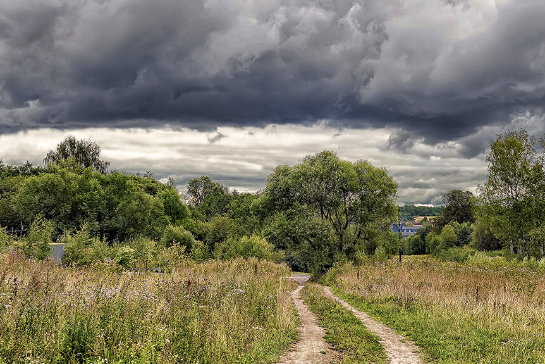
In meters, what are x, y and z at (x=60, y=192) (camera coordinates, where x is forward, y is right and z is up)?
(55.25, -26.76, -1.35)

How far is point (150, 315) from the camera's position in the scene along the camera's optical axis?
8570 millimetres

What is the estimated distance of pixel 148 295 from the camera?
9831 mm

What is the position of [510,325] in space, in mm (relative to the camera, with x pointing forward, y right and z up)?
(10548, 6242, -3767)

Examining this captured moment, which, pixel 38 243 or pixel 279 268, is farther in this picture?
pixel 279 268

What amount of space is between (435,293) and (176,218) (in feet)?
199

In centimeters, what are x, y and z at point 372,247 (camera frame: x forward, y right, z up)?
(4328, 1053, -693)

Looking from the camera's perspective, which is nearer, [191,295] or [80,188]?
[191,295]

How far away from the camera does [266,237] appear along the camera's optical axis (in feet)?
136

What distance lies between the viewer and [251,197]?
79.4m

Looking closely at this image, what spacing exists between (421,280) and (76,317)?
48.6ft

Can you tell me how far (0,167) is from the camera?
221 feet

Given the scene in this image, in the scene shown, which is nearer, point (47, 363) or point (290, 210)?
point (47, 363)

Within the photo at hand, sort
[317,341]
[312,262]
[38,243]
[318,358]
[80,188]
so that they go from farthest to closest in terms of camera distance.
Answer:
[80,188]
[312,262]
[38,243]
[317,341]
[318,358]

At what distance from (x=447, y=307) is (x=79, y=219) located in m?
53.4

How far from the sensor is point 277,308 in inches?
497

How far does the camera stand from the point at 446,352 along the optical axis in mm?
9221

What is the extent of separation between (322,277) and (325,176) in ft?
35.0

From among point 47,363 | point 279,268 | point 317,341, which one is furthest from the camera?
point 279,268

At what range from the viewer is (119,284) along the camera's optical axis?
36.5 feet

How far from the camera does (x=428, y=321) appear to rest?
1260 cm

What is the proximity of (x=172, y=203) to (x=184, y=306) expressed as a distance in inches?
2463

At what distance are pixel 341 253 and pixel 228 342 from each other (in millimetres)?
32124
